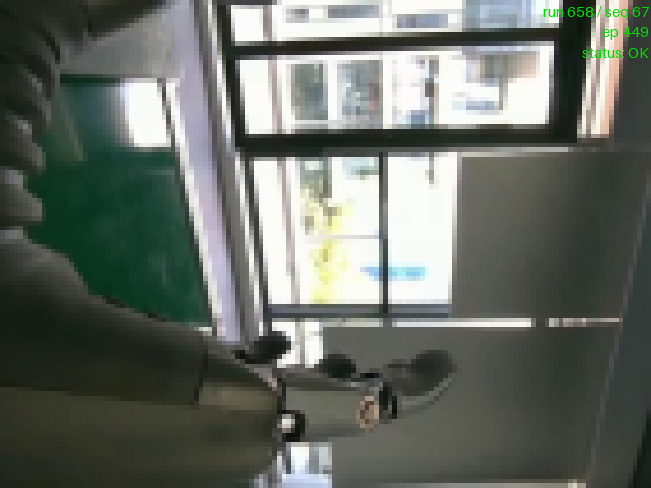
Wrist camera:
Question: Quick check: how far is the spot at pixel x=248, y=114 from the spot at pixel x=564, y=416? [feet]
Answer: Roughly 7.4 ft in a straight line.

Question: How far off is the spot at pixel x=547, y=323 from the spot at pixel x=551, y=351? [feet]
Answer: 0.5 ft

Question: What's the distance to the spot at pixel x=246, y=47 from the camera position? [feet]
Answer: Somewhere near 7.1 ft.

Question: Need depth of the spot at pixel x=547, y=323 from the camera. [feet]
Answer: Maybe 6.9 ft.

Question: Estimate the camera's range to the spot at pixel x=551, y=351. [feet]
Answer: That's 7.0 ft.

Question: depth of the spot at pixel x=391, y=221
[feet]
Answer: Looks like 7.5 ft.

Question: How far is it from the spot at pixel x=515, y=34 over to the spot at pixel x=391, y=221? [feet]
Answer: Somewhere around 3.4 ft.

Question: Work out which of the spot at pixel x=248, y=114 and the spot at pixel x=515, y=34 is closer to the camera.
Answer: The nearer one is the spot at pixel x=515, y=34.

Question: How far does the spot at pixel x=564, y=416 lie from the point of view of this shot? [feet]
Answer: About 7.2 ft.

